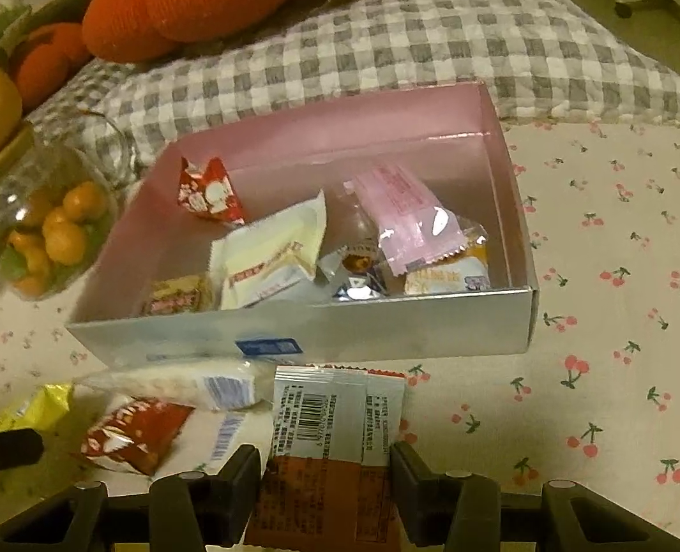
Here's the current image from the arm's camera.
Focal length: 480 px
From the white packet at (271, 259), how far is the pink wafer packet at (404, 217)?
8.3 centimeters
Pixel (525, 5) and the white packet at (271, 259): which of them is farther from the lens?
pixel (525, 5)
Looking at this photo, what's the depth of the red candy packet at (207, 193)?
32.4 centimeters
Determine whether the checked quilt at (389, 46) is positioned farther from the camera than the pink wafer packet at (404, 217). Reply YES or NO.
YES
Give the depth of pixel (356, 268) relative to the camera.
24.6 centimeters
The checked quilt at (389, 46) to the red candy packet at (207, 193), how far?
18.8 centimeters
